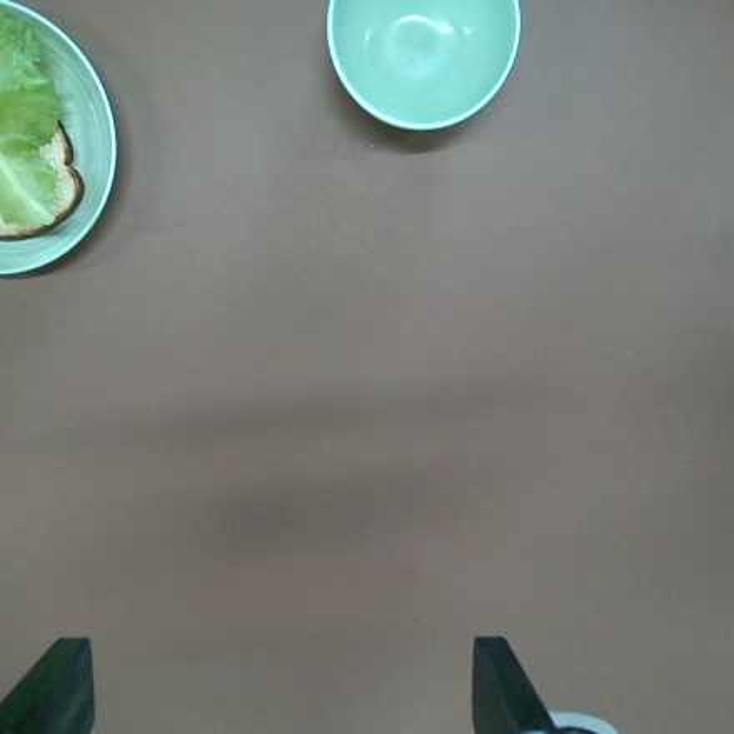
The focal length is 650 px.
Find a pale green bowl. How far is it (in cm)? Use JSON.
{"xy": [422, 62], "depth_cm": 49.0}
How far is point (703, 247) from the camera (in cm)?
53.3
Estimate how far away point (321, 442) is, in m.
0.56
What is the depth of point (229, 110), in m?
0.51
